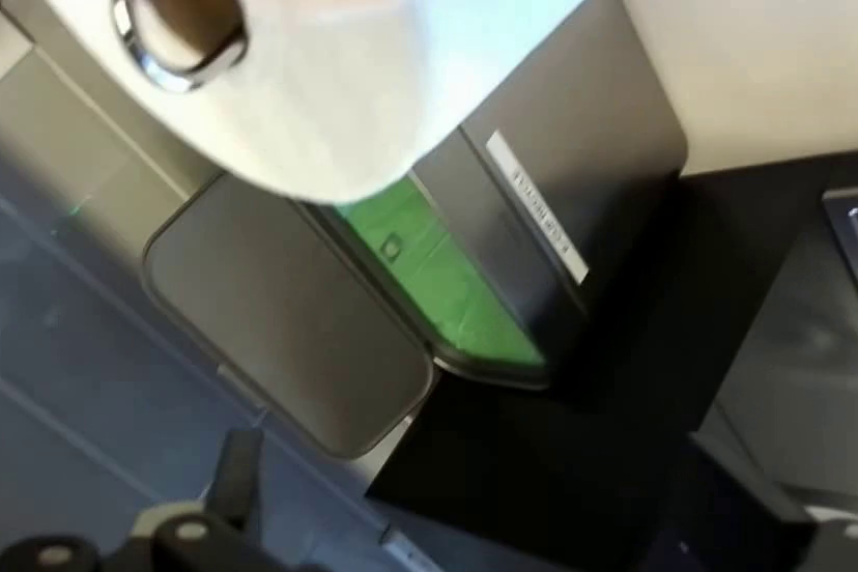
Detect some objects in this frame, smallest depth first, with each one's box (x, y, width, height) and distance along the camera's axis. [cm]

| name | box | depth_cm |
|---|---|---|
| white paper towel roll | [49, 0, 532, 203] | 19.5 |
| gray metal box | [144, 0, 543, 458] | 45.6 |

